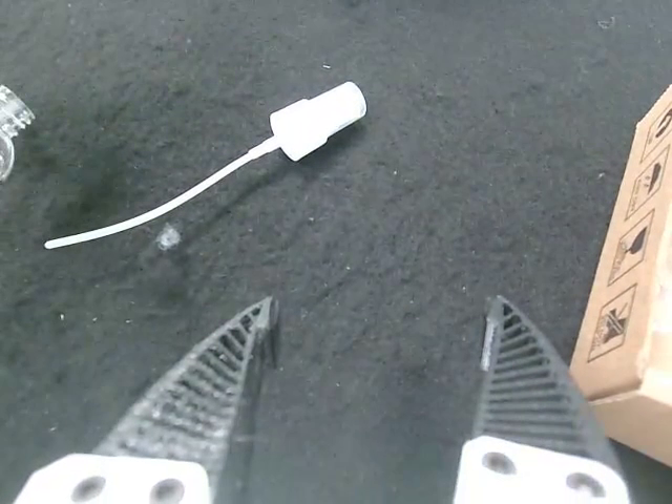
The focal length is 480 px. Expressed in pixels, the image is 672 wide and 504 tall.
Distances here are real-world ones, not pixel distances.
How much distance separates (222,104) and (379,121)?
3.04 inches

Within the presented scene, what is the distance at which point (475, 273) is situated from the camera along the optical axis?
0.627 feet

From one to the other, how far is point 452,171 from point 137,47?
0.175 m

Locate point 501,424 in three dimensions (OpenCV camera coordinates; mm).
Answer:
(31, 32, 87)

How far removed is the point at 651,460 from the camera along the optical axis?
158 mm

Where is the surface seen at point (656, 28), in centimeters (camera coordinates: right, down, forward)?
(17.3, -11.5, 25.2)

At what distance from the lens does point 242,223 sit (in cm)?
20.4

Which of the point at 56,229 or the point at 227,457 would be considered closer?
the point at 227,457

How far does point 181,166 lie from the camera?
0.712 ft

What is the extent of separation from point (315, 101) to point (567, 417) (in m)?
0.168

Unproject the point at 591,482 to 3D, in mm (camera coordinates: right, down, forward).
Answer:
(40, 36, 73)

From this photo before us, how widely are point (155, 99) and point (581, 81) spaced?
210mm

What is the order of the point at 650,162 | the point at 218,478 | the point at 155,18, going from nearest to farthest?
the point at 218,478 → the point at 650,162 → the point at 155,18

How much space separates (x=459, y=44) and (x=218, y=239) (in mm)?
160

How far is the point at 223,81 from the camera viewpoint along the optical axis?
24.0 cm

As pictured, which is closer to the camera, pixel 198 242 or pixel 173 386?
pixel 173 386

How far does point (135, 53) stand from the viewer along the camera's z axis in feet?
0.818

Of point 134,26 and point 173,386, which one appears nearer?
point 173,386

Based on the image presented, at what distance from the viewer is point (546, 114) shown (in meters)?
0.227

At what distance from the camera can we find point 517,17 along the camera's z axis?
0.257 metres

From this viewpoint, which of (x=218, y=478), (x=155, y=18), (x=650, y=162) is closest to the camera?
(x=218, y=478)

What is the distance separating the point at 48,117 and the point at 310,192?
13.5 centimetres

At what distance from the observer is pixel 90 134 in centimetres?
22.6
